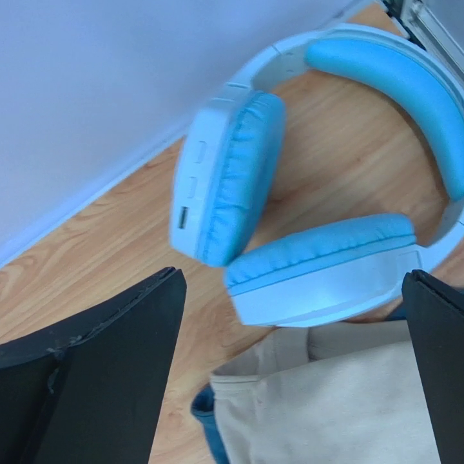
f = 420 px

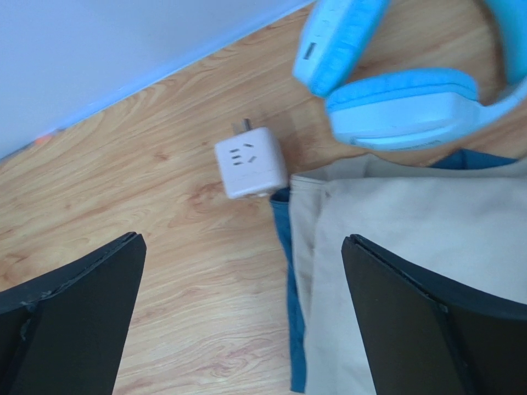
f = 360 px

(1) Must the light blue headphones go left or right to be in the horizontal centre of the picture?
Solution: left
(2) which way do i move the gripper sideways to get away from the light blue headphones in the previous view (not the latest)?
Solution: left
